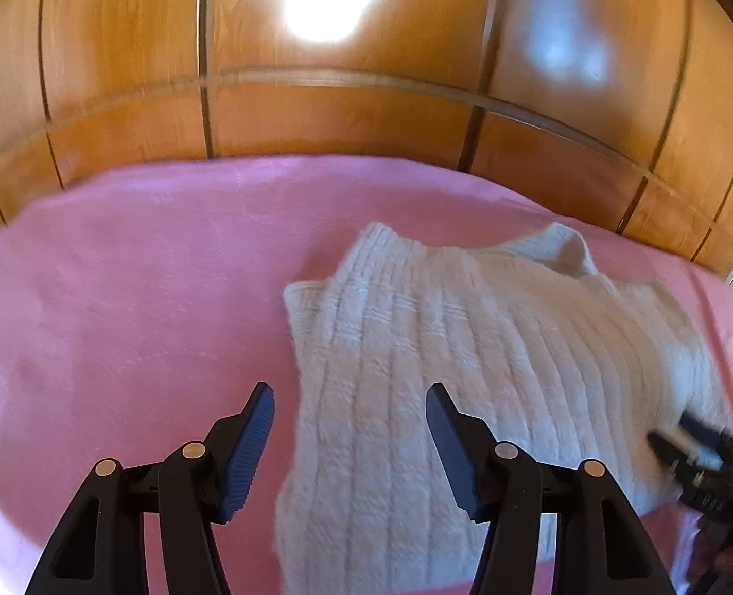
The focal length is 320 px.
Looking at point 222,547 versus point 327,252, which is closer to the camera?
point 222,547

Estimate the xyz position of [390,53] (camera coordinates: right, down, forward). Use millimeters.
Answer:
(37, -330, 337)

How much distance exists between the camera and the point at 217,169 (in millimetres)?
382

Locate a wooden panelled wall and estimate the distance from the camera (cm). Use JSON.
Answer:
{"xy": [351, 121], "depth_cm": 41.0}

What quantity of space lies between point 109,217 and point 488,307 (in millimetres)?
413

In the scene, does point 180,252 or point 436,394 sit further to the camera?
point 180,252

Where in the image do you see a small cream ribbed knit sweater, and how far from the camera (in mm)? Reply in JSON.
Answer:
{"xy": [480, 379], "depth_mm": 155}

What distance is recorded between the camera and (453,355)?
0.541ft

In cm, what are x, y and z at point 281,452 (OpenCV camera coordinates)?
(-4.4, 8.1, 14.9)

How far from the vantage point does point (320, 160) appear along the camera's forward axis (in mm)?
405

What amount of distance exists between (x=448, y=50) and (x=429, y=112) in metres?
0.104

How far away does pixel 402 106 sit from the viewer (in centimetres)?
39.3

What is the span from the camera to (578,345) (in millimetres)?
185

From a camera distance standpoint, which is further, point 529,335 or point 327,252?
point 327,252

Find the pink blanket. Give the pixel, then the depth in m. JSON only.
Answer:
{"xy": [119, 302], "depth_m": 0.202}

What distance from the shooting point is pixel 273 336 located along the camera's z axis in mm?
203

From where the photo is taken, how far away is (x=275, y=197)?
1.098 feet

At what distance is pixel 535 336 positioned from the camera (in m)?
0.186

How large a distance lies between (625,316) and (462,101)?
35.2 centimetres

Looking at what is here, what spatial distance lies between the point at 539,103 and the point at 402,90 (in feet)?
0.701
